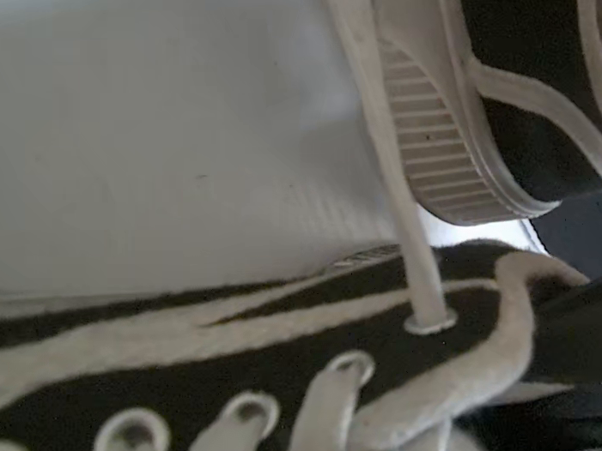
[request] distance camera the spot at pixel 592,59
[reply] Roughly 5.4 inches
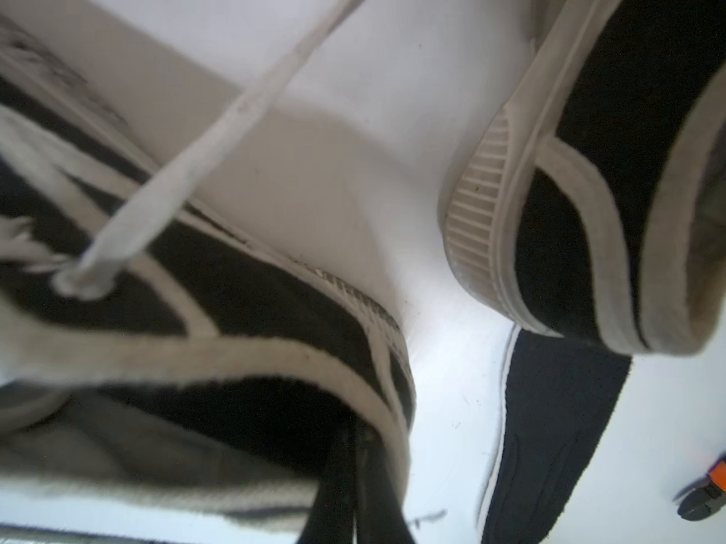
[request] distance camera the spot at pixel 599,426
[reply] Roughly 8.9 inches
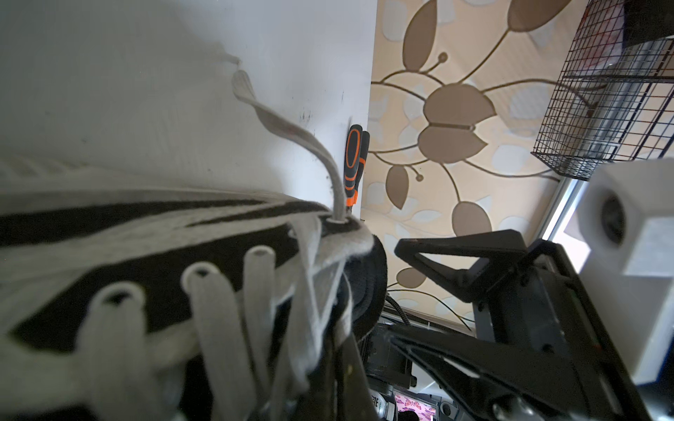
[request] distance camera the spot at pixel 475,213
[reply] Roughly 21.6 inches
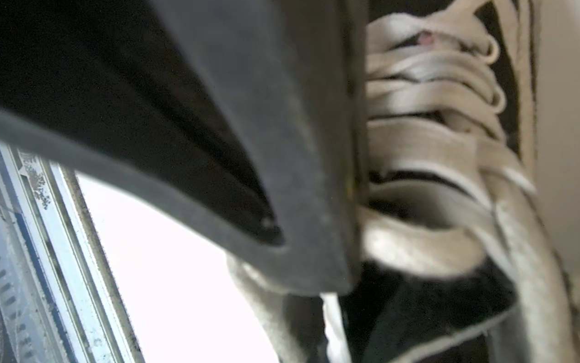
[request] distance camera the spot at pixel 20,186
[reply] Roughly 10.9 inches
